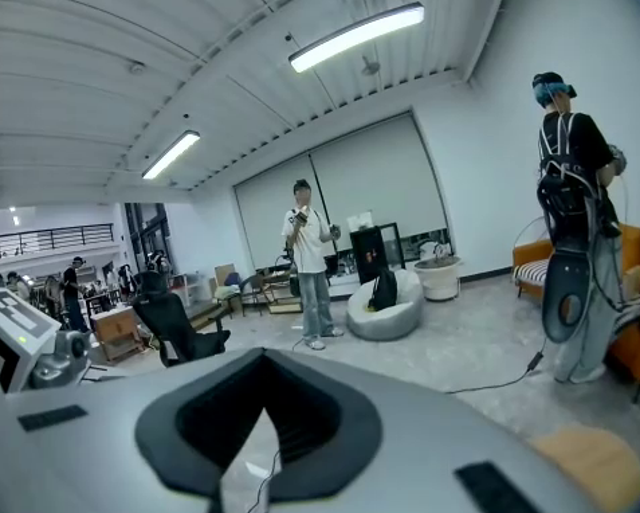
- 1 m — is pixel (273, 302) closer than that to the camera? True or false?
- False.
- 4.7 m — is pixel (232, 331) closer than that to the camera? True or false?
- True.
- 1 m — is pixel (120, 368) closer than that to the camera? True or false?
- False.
- 6 m — is pixel (368, 278) closer than that to the camera? True or false?
- True.
- 4.1 m — is pixel (396, 331) closer than that to the camera? True or false?
- True.
- 5 m — is pixel (128, 192) closer than that to the camera? True or false?
- True.
- Roughly how far is pixel (273, 302) from pixel (396, 331) in the actual scene? Answer in a sentence.
- The distance from pixel (273, 302) to pixel (396, 331) is 2.07 m.
- What depth does the camera see pixel (110, 130) at? Answer in a sentence.
- The distance from the camera to pixel (110, 130) is 1.16 m.
